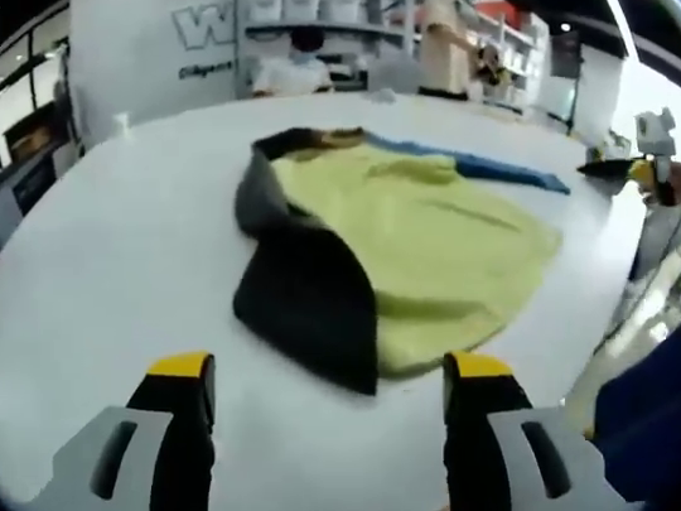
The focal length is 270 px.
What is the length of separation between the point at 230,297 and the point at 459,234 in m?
0.22

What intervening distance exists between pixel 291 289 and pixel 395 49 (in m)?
3.31

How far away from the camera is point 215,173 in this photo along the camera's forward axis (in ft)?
1.15

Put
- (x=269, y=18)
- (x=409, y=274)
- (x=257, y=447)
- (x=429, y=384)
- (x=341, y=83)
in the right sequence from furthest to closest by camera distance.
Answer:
(x=341, y=83) → (x=269, y=18) → (x=409, y=274) → (x=429, y=384) → (x=257, y=447)

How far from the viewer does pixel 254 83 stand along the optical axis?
145.6 centimetres

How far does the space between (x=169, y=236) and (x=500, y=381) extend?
29.2cm

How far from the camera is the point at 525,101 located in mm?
3097

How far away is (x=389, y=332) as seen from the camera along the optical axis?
0.535 feet

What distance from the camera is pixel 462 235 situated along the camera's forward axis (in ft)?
0.84

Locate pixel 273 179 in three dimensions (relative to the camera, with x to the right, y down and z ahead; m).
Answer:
(-0.073, -0.082, 0.277)

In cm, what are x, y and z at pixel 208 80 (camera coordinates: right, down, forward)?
(-126.7, -168.2, 195.8)

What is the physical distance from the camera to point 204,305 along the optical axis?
7.07 inches

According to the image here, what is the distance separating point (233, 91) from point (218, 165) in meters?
2.45

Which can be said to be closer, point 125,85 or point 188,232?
point 188,232

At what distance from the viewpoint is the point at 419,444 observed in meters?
0.12

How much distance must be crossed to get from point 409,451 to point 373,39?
11.146ft

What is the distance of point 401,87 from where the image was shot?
7.013ft

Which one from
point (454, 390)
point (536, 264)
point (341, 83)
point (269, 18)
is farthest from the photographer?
point (341, 83)

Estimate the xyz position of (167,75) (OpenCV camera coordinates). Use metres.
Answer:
(-1.623, -1.675, 1.698)

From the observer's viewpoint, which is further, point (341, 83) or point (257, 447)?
point (341, 83)

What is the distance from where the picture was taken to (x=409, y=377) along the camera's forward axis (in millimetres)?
148

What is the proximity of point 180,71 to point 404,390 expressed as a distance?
286.6 centimetres

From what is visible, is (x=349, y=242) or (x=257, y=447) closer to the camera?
(x=257, y=447)
